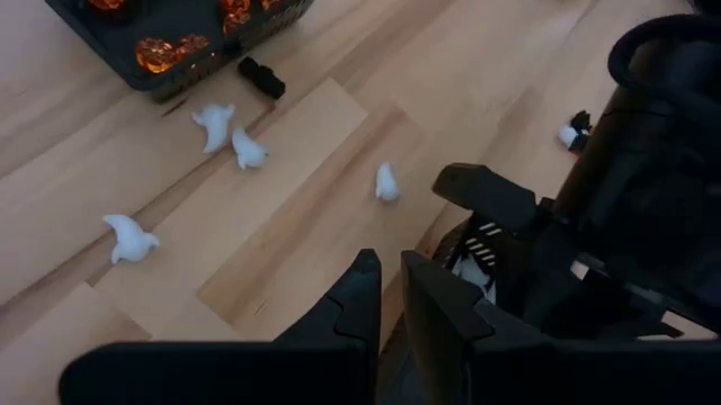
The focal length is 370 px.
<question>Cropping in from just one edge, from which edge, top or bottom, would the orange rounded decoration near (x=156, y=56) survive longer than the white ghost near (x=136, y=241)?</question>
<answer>bottom</answer>
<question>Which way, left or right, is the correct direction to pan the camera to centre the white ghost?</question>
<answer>left</answer>
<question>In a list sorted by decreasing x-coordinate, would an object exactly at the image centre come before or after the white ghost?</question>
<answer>before</answer>
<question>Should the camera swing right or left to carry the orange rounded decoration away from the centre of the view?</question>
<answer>right</answer>
